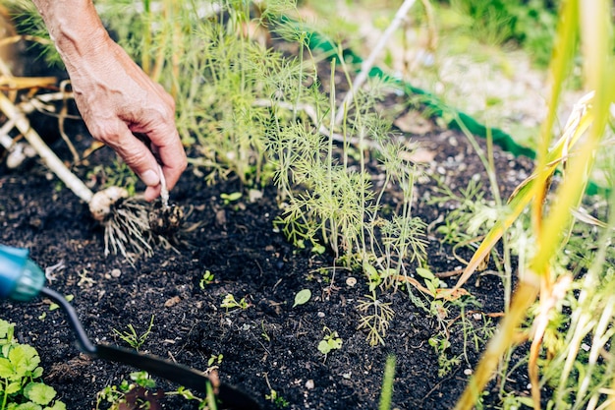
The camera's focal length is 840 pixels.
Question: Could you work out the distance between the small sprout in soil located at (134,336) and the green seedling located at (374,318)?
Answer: about 25.9 centimetres

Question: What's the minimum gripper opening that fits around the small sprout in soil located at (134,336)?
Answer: about 3.5 centimetres

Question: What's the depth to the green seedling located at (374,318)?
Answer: about 91.0 centimetres

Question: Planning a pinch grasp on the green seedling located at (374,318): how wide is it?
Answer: about 3.9 centimetres

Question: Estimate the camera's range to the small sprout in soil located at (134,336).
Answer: about 89.0 centimetres

